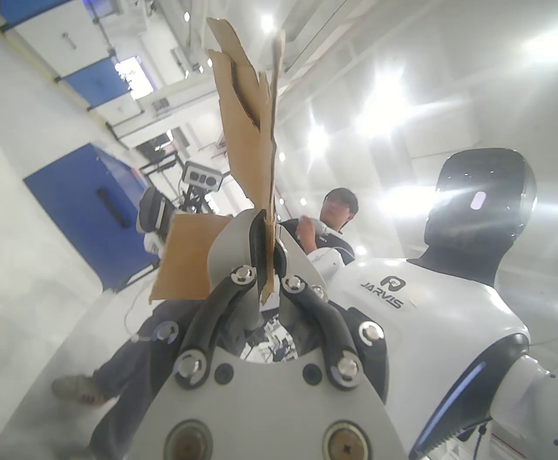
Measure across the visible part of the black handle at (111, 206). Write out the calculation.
Actual size ≈ 14.0 cm
Endpoints: (99, 188), (126, 227)
Size in the image = √((126 - 99)² + (227 - 188)²) = 47 px
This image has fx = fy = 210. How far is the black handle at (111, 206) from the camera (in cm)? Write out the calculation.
Depth = focal length · actual size / size in the image = 210 · 14.0 / 47 = 62.6 cm
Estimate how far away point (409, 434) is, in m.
0.236
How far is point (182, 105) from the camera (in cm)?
524.8
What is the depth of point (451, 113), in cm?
356.0
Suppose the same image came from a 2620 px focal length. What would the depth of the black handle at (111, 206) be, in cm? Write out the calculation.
Depth = focal length · actual size / size in the image = 2620 · 14.0 / 47 = 780.4 cm
